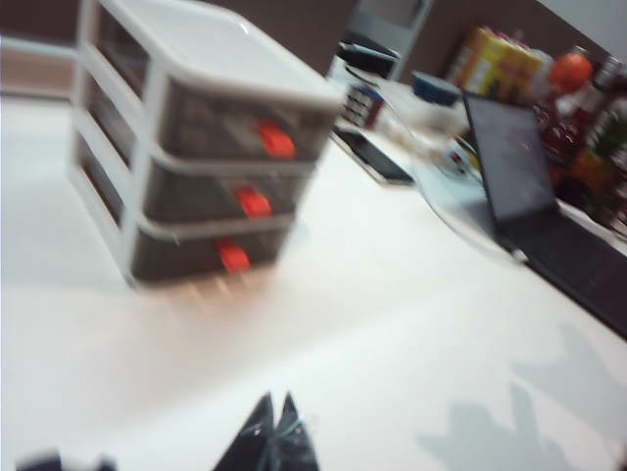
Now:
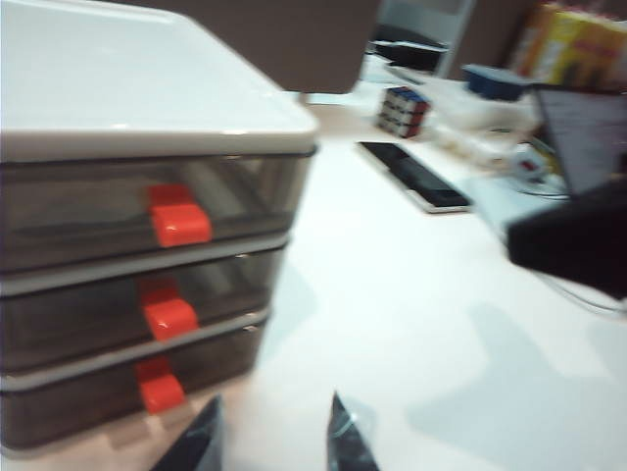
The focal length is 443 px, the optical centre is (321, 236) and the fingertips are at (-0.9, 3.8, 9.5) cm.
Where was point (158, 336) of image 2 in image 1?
[247, 214]
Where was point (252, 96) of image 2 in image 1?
[301, 75]
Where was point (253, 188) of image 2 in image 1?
[294, 137]
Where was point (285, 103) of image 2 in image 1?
[321, 82]
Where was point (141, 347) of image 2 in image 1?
[231, 224]
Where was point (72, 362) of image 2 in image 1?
[194, 224]
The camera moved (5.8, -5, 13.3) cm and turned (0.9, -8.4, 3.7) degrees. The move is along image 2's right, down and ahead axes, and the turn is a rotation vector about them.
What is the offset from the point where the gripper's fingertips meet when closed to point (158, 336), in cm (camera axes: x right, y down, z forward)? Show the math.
In image 1: (247, 214)
Lens distortion: small
Without the rotation = (247, 214) rotated by (-0.9, 8.4, -3.7) degrees = (312, 224)
Shift in x = 312 - 158 = 154 px
Pixels from centre = 312 - 321 = -9 px
Depth = (focal length × move right - pixels from centre × move ahead) / shift = (443 × 5.8 - (-9) × 13.3) / 154 = (2569.4 - (-119.7)) / 154 = 2689.1 / 154 = 17.5 cm
Right of the camera = (x - centre x) × depth / focal length = (158 - 321) × 17.5 / 443 = -6.4 cm
Down from the camera = (y - centre y) × depth / focal length = (336 - 236) × 17.5 / 443 = 4.0 cm
From the fingertips = (right, down, depth) - fingertips = (-6.4, 4.0, 17.5) - (-0.9, 3.8, 9.5) = (-5.5, 0.2, 8.0) cm
Would closing now pinch that exact spot? no
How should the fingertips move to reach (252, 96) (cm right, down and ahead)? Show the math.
In image 1: (301, 75)
Lens distortion: small
Without the rotation = (301, 75) rotated by (-0.9, 8.4, -3.7) degrees = (356, 82)
Shift in x = 356 - 252 = 104 px
Pixels from centre = 356 - 321 = 35 px
Depth = (focal length × move right - pixels from centre × move ahead) / shift = (443 × 5.8 - 35 × 13.3) / 104 = (2569.4 - 465.5) / 104 = 2103.9 / 104 = 20.2 cm
Right of the camera = (x - centre x) × depth / focal length = (252 - 321) × 20.2 / 443 = -3.1 cm
Down from the camera = (y - centre y) × depth / focal length = (96 - 236) × 20.2 / 443 = -6.4 cm
From the fingertips = (right, down, depth) - fingertips = (-3.1, -6.4, 20.2) - (-0.9, 3.8, 9.5) = (-2.2, -10.2, 10.7) cm
Would closing now pinch that exact spot? no
